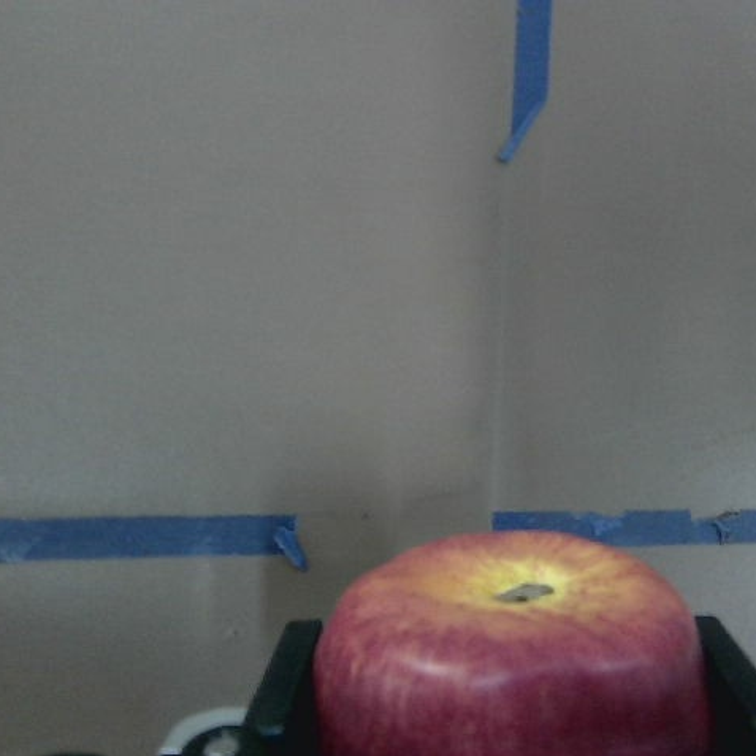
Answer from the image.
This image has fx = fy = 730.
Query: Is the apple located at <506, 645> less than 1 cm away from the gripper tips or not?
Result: no
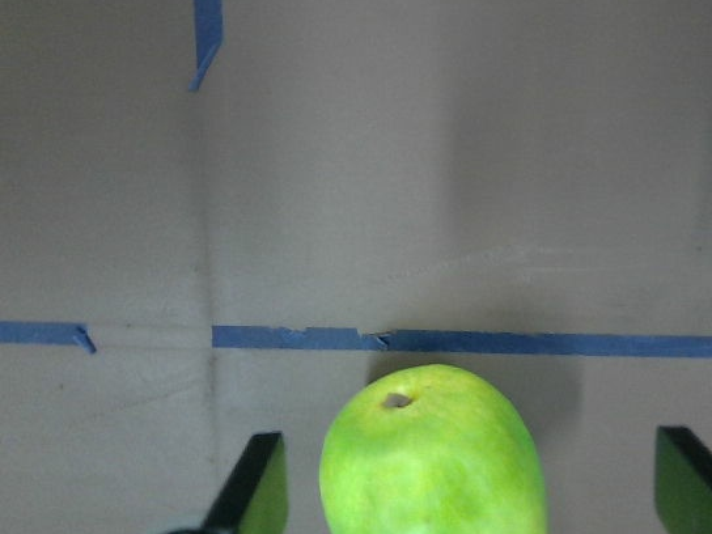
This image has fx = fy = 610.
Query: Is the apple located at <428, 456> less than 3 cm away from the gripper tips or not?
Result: no
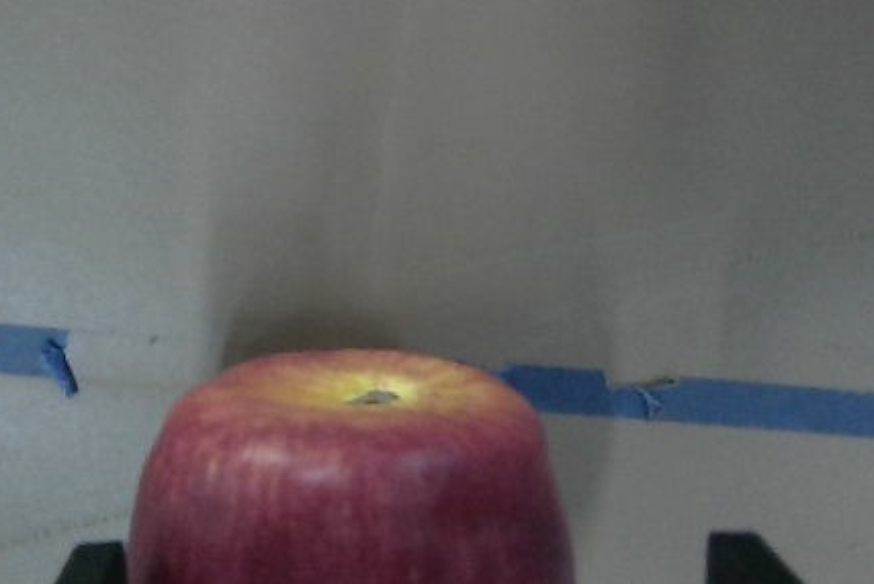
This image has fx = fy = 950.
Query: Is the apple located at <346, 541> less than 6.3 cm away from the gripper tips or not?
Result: yes
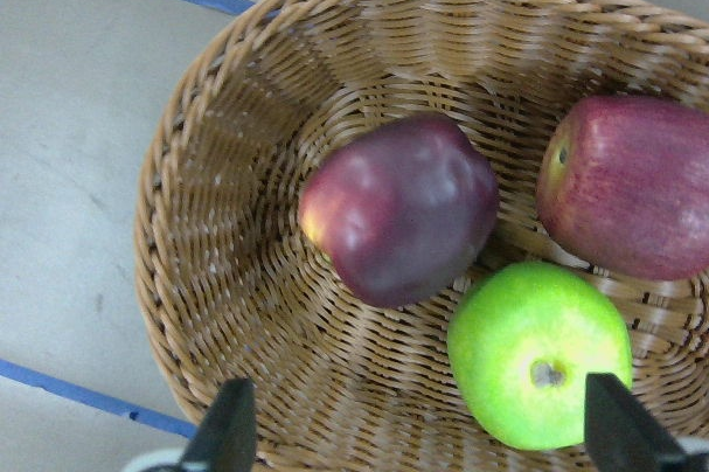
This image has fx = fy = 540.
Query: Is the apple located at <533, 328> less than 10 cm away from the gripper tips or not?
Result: yes
